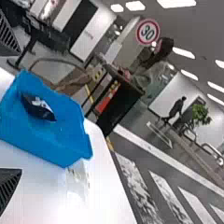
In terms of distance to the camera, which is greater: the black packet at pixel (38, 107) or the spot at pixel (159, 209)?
the spot at pixel (159, 209)
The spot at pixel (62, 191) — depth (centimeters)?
about 42.2 centimeters
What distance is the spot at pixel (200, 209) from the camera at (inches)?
about 129.3 inches
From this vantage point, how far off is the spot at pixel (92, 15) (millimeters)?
about 6047 millimeters
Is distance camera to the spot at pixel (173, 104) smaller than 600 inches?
yes
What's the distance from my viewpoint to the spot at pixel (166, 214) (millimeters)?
about 2452 millimeters
